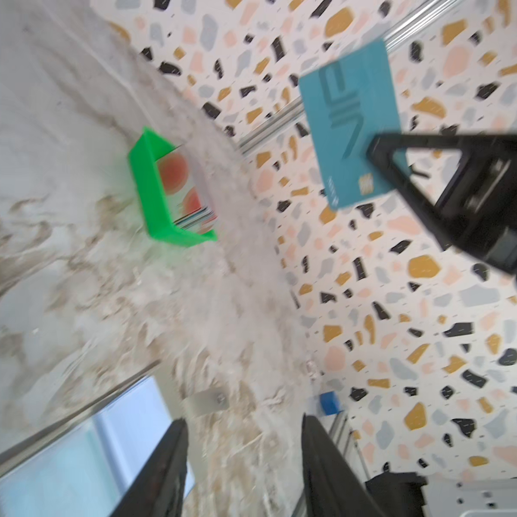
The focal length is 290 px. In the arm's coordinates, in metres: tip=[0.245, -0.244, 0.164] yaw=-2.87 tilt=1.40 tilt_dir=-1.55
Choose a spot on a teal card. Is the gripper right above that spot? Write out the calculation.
Teal card: at (348, 94)
Spot straight below the gripper: (8, 501)
Error right in the picture ≈ 0.000 m
Error up in the picture ≈ 0.175 m
Picture right, in the arm's axes = (cos(yaw), sin(yaw)) = (cos(-2.87), sin(-2.87)) = (-0.963, -0.268)
Picture up, in the arm's axes = (-sin(yaw), cos(yaw)) = (0.268, -0.963)
Move = error right × picture right + error up × picture up = 0.000 × (-0.963, -0.268) + 0.175 × (0.268, -0.963) = (0.047, -0.169) m
Goal = tip + move = (0.245, -0.244) + (0.047, -0.169) = (0.292, -0.413) m
Distance to move = √(0.047² + (-0.169)²) = 0.175 m
Lined up (within 0.02 m)? 0.175 ≥ 0.02, so no
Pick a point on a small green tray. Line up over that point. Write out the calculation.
Small green tray: at (153, 144)
Spot straight below the gripper: (8, 501)
Error right in the picture ≈ -0.025 m (measured in the arm's xy plane; from this camera angle, the point appears right of the landing spot)
Error up in the picture ≈ 0.338 m
Picture right, in the arm's axes = (cos(yaw), sin(yaw)) = (cos(-2.87), sin(-2.87)) = (-0.963, -0.268)
Picture up, in the arm's axes = (-sin(yaw), cos(yaw)) = (0.268, -0.963)
Move = error right × picture right + error up × picture up = -0.025 × (-0.963, -0.268) + 0.338 × (0.268, -0.963) = (0.115, -0.319) m
Goal = tip + move = (0.245, -0.244) + (0.115, -0.319) = (0.360, -0.563) m
Distance to move = √(0.115² + (-0.319)²) = 0.339 m
Lined up before the move (within 0.02 m)? 0.339 ≥ 0.02, so no
